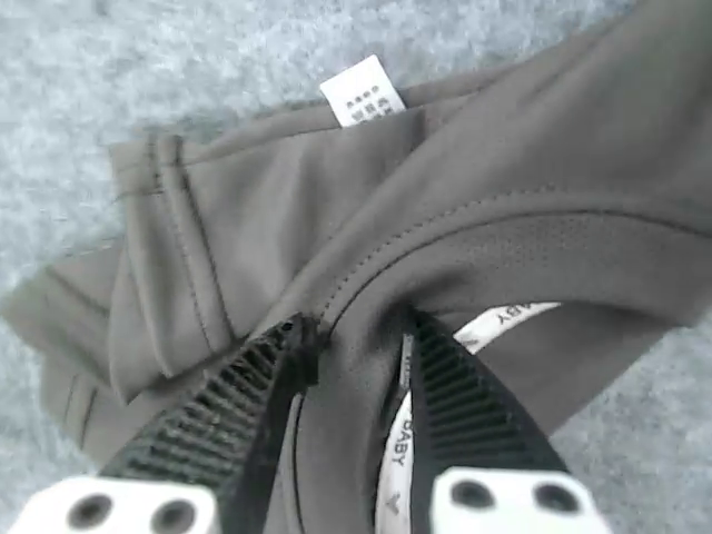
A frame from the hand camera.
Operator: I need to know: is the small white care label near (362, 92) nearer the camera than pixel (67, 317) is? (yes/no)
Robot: Yes.
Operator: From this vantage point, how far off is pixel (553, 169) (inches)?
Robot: ~5 in.
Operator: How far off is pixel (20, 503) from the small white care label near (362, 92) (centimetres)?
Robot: ~24 cm.
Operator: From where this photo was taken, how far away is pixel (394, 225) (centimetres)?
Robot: ~13 cm.
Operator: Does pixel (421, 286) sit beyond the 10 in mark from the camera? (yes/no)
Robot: No.
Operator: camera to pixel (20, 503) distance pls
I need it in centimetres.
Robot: ~23 cm.
